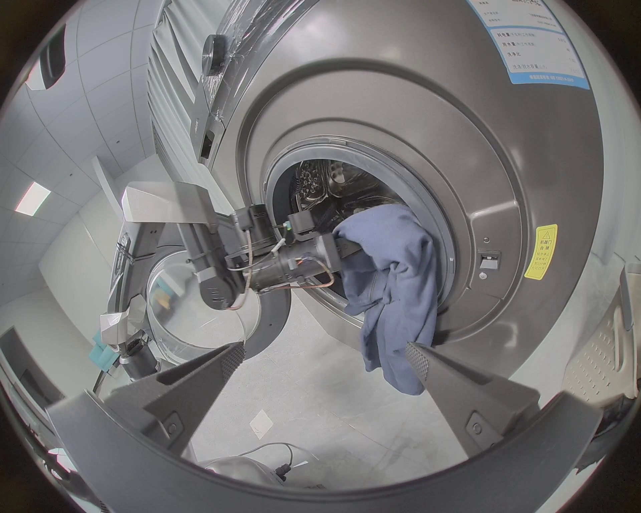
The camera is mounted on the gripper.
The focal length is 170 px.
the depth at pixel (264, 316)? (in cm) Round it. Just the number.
44

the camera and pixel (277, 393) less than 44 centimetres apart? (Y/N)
N.

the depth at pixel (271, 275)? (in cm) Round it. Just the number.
24

